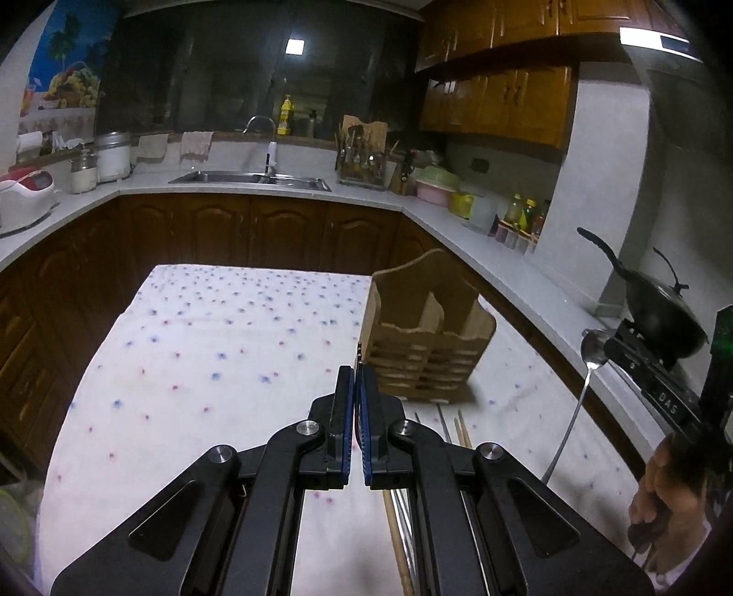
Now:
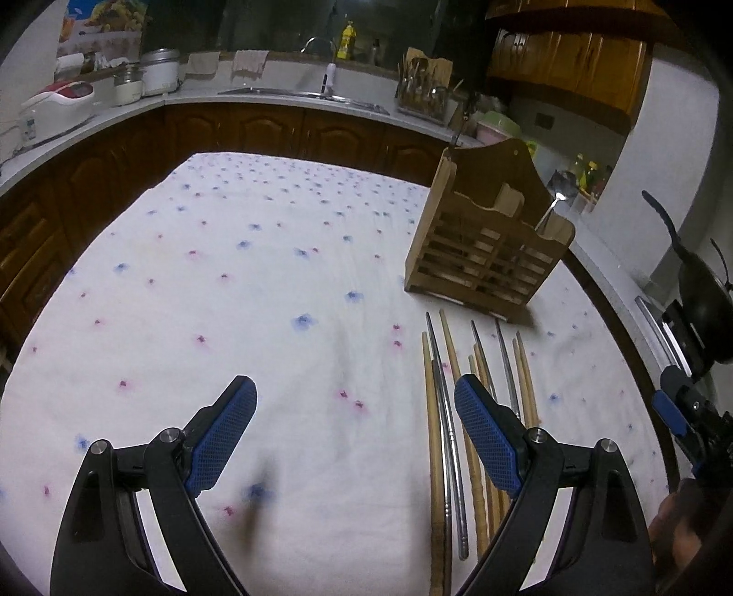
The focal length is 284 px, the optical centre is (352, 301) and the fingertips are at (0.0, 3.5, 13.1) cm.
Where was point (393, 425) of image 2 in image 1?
[357, 511]
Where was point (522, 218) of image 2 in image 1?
[444, 329]
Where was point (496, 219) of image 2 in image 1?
[421, 336]
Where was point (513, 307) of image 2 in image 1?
[451, 392]
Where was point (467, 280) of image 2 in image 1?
[406, 383]
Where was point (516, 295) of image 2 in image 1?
[452, 383]
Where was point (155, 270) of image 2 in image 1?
[146, 406]
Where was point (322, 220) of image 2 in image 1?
[277, 341]
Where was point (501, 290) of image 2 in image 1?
[438, 383]
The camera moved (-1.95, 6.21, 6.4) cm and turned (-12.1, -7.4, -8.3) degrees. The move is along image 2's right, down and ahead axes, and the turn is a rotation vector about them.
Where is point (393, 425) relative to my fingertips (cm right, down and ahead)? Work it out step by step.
In image 1: (357, 511)
Lens distortion: too large to triangulate
Depth by eye ≈ 18.5 cm
Right of the camera ≈ 2.9 cm
Down from the camera ≈ 8.8 cm
Offset = (right, down, depth) − fingertips = (2.9, 8.8, 18.5) − (0.0, 3.5, 13.1) = (2.9, 5.3, 5.4) cm
Would closing now pinch that exact spot? no
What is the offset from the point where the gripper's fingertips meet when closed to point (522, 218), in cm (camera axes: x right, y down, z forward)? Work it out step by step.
In image 1: (444, 329)
Lens distortion: too large to triangulate
Depth by eye ≈ 26.7 cm
Right of the camera ≈ 19.1 cm
Down from the camera ≈ -9.3 cm
Offset = (right, down, depth) − fingertips = (19.1, -9.3, 26.7) − (0.0, 3.5, 13.1) = (19.1, -12.8, 13.6) cm
Would closing now pinch that exact spot? no
